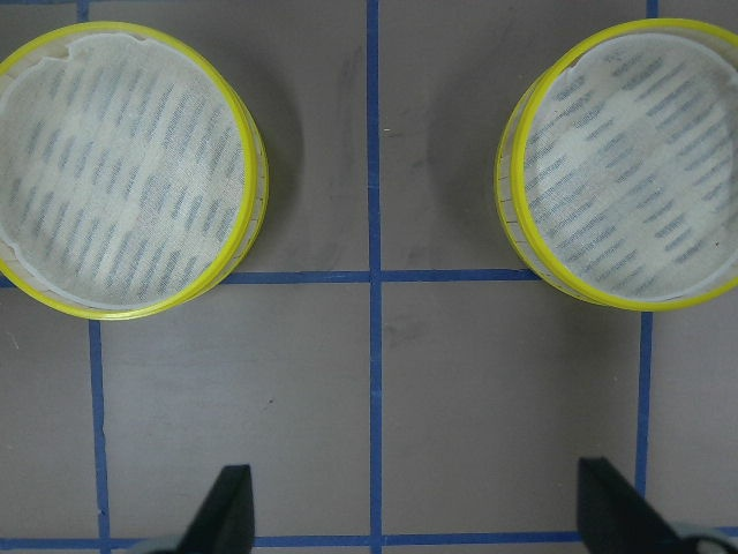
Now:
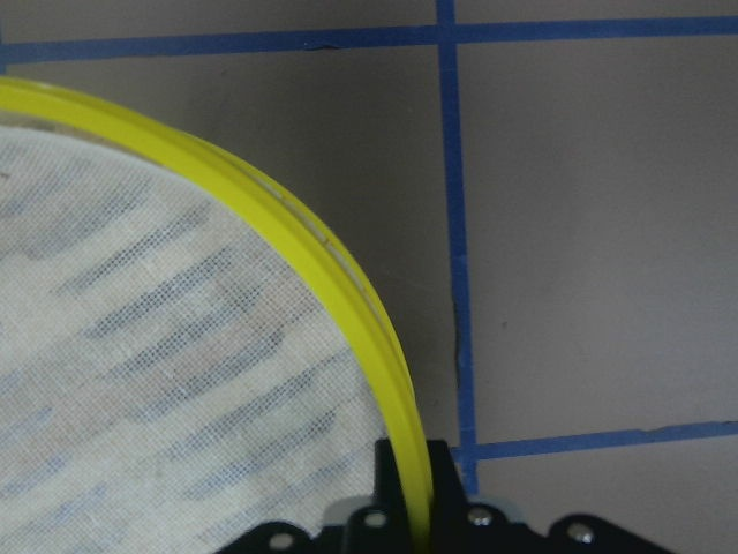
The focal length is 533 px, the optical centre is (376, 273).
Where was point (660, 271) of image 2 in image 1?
out of view
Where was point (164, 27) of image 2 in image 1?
out of view
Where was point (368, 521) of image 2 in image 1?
on the gripper
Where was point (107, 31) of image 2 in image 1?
out of view
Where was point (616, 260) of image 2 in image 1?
out of view
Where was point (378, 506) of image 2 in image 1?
on the gripper
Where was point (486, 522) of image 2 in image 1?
on the gripper
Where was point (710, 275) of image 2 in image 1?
out of view
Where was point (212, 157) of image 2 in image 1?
moved
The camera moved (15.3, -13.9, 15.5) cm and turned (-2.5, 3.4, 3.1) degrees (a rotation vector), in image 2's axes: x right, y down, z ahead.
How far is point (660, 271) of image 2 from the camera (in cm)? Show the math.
Match in image 1: out of view, so can't triangulate
Estimated depth ≈ 31.1 cm
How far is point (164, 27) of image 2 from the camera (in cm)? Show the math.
Match in image 1: out of view, so can't triangulate
Estimated depth ≈ 27.5 cm
